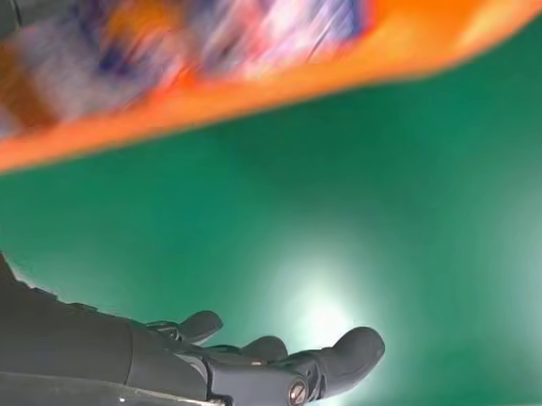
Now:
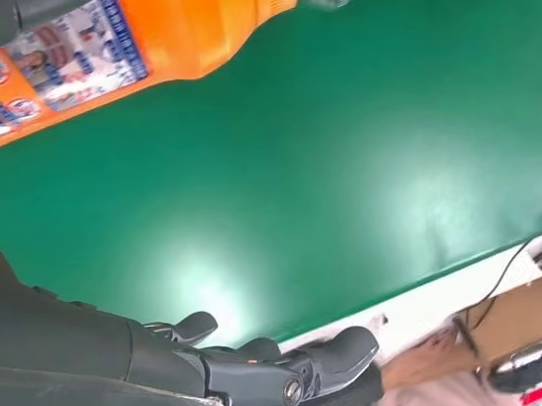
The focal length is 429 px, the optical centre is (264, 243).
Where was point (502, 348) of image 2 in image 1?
out of view
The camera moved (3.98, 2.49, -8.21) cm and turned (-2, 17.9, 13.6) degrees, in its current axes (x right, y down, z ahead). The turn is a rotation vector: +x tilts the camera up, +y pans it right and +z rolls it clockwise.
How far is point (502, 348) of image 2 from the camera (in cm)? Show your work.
Same point in image 1: out of view, so can't triangulate
Estimated depth ≈ 83.1 cm
